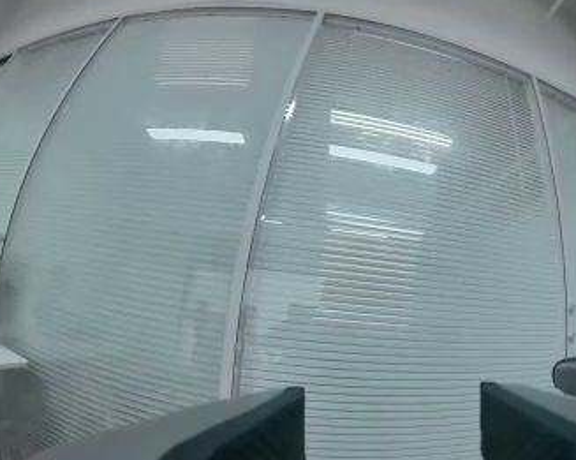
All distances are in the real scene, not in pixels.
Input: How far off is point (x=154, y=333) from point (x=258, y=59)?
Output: 863 millimetres
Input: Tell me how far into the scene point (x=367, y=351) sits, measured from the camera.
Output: 602 millimetres
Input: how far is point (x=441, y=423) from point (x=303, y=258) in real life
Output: 584 millimetres
